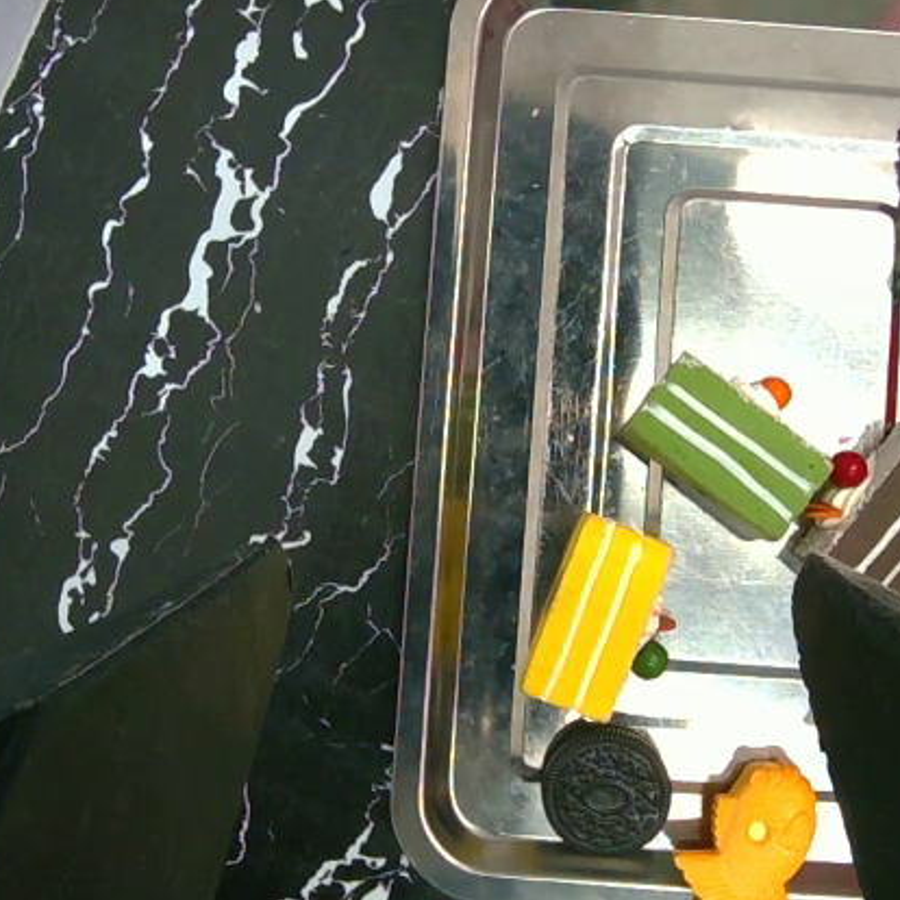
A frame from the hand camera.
Operator: What width must the gripper clear to close on the yellow block at x=609, y=583?
Robot: 3.4 centimeters
Operator: Distance of the silver tray at x=672, y=125 relative to the yellow block at x=609, y=583?
Robot: 17.2 centimeters
Operator: Give me the range from the camera to the yellow block at x=609, y=583.
Robot: 28.2 centimeters
Operator: Work out how long the yellow block at x=609, y=583 is.
Robot: 6.3 centimeters
Operator: Give me the range from the camera to the silver tray at x=672, y=125.
Robot: 31.7 centimeters
